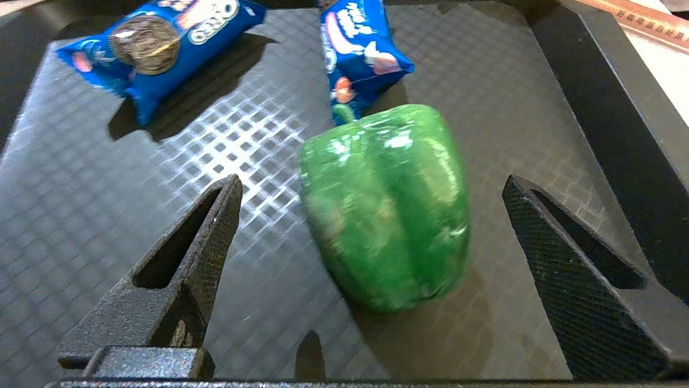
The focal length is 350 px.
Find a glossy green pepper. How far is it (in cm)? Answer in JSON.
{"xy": [384, 190], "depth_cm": 13.0}
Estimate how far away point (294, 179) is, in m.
0.207
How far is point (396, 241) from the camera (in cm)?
12.9
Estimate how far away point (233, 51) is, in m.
0.258
